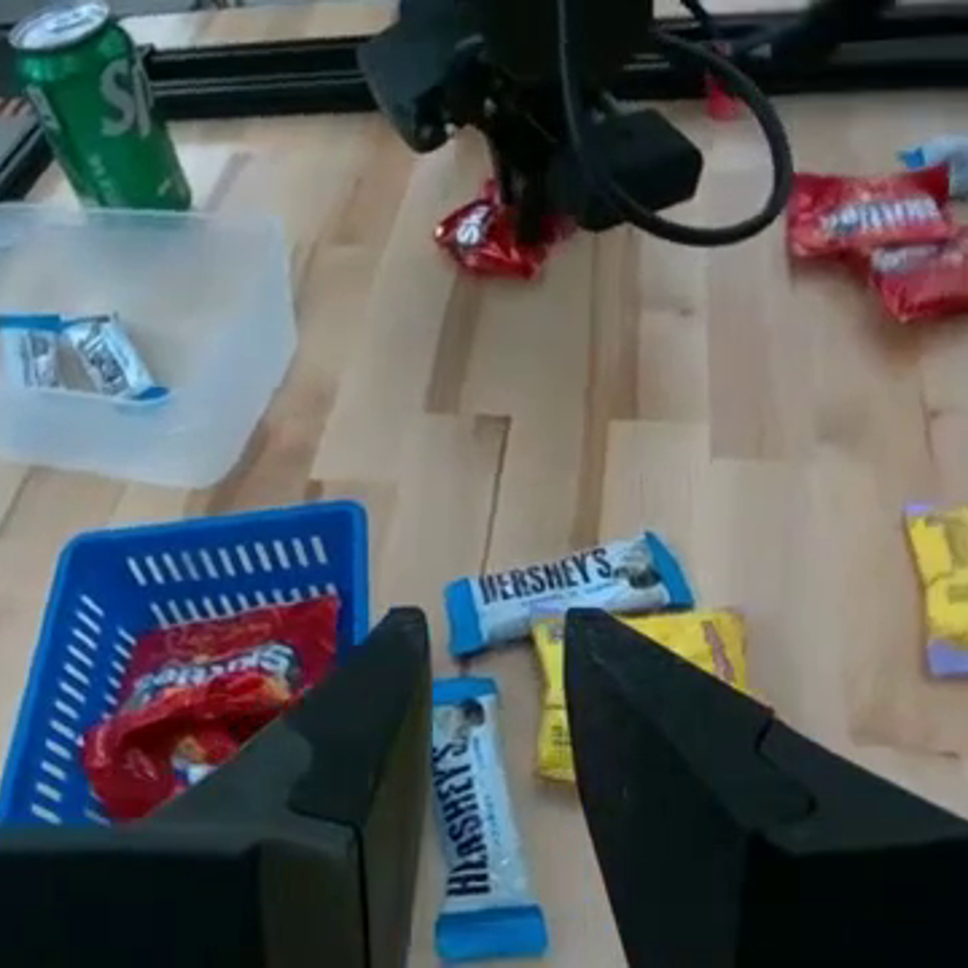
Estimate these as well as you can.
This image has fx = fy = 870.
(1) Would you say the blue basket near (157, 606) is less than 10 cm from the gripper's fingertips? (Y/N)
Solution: N
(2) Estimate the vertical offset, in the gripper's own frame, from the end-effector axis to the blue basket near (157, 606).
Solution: For the arm to point straight at the blue basket near (157, 606), its up/down shift in the gripper frame is 4.0 in down.
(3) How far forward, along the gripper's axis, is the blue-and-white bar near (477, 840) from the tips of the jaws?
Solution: Projected onto the approach axis, the distance from the fingertips to the blue-and-white bar near (477, 840) comes to 4.8 in.
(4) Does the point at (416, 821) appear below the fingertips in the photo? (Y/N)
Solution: Y.
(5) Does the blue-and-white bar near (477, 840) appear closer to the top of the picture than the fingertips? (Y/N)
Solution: N.
